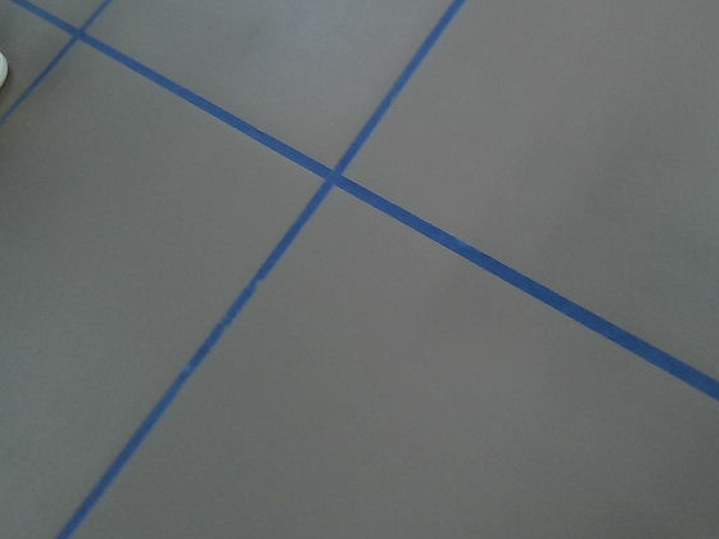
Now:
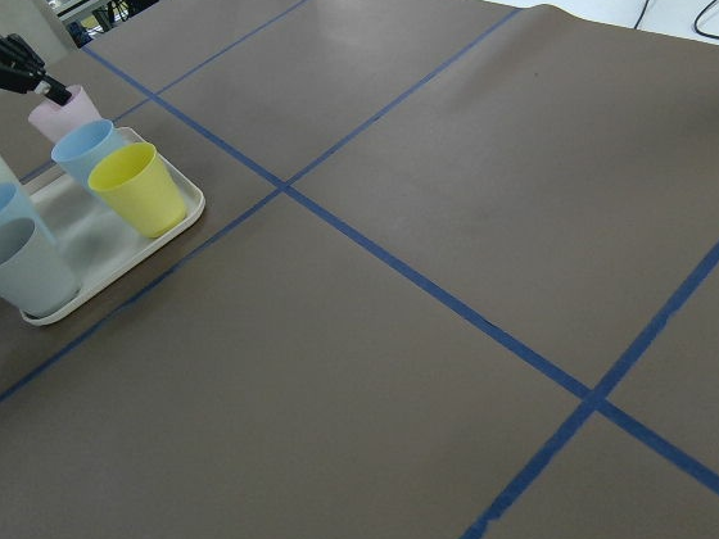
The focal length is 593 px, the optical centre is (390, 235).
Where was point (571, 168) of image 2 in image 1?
out of view
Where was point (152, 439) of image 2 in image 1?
[1, 279]
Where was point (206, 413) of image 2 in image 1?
[40, 250]
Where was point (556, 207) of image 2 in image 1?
[314, 13]
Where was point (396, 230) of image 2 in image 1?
[181, 59]
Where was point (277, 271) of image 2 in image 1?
[83, 117]
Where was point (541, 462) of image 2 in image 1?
[294, 231]
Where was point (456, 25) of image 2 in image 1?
out of view
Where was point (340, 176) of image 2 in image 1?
[129, 14]
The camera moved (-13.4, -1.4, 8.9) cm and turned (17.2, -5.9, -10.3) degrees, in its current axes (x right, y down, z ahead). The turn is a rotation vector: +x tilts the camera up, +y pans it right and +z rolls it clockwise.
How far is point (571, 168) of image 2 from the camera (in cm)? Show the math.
Same point in image 1: out of view, so can't triangulate
Estimated depth ~ 54.4 cm
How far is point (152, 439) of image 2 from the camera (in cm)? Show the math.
Same point in image 1: (1, 279)
Lens distortion: small
With the camera's turn undone = (1, 279) rotated by (-17.2, 5.9, 10.3) degrees = (49, 391)
Parallax in x = 49 - 152 = -103 px
Pixels from centre = 49 - 390 = -341 px
Depth = (focal length * move right - pixels from centre * move ahead) / parallax = (593 * (-13.4) - (-341) * 8.9) / (-103) = (-7946.2 - (-3034.9)) / (-103) = -4911.3 / (-103) = 47.7 cm
